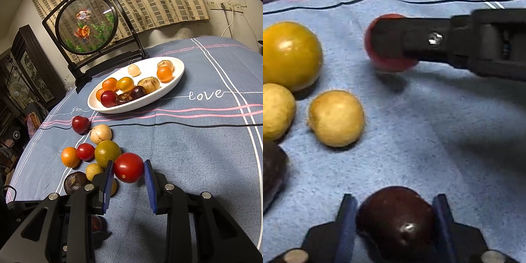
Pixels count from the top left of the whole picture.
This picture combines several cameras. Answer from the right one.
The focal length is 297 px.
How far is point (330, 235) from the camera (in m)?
0.092
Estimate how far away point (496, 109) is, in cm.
18.0
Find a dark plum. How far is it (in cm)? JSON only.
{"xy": [395, 223], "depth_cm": 10.7}
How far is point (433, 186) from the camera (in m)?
0.142
